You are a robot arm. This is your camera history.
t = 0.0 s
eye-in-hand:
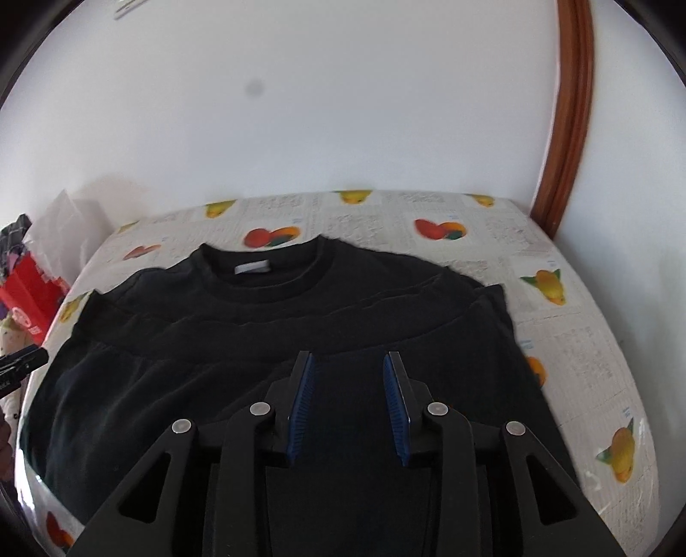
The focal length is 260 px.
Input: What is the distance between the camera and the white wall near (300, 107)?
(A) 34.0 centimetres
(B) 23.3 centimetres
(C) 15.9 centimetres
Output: A
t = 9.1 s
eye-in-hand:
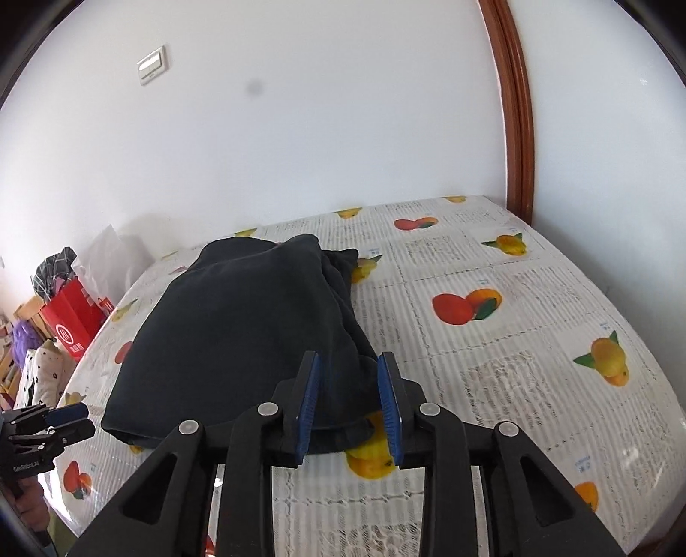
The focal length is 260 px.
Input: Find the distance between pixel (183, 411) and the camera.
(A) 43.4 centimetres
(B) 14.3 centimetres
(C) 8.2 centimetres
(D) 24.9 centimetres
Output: B
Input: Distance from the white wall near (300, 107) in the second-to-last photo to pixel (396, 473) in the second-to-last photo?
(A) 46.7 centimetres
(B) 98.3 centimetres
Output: A
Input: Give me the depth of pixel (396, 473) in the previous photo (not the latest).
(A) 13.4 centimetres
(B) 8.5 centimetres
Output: A
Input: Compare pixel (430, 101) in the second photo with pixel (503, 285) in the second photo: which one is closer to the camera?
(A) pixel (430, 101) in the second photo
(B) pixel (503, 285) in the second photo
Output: B
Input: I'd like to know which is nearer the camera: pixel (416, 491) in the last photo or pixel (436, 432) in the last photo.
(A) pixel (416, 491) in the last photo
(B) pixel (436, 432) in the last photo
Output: B
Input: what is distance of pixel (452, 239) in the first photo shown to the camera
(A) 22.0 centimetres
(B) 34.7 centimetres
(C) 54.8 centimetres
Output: B
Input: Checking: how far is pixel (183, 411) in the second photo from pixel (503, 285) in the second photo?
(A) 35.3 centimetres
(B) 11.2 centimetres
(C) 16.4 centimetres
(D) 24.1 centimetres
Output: A
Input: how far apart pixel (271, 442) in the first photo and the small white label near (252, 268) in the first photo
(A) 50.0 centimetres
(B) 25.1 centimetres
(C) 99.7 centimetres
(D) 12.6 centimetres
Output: B
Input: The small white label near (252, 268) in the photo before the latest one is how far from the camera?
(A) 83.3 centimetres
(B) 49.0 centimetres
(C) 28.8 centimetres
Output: C
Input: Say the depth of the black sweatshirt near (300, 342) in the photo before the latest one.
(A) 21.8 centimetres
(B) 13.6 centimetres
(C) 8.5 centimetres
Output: A
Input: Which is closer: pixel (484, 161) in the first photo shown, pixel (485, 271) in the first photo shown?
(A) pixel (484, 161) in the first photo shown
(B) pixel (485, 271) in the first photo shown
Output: B
